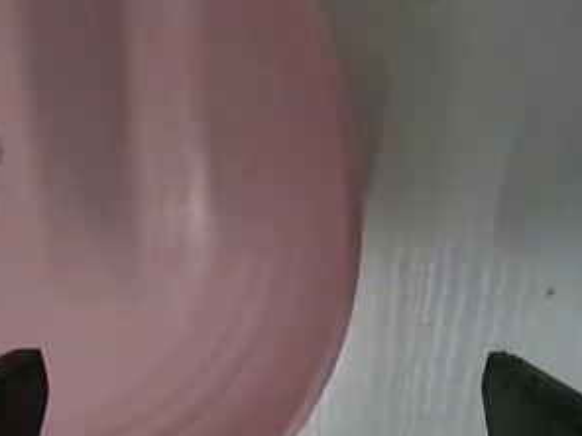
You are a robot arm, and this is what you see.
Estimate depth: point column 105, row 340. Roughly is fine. 186 mm
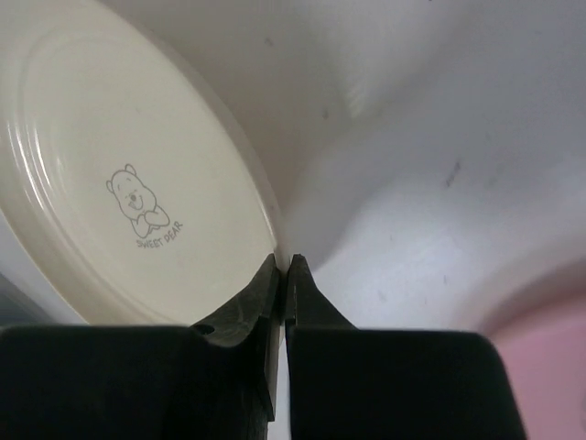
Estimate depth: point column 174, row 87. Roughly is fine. 154 mm
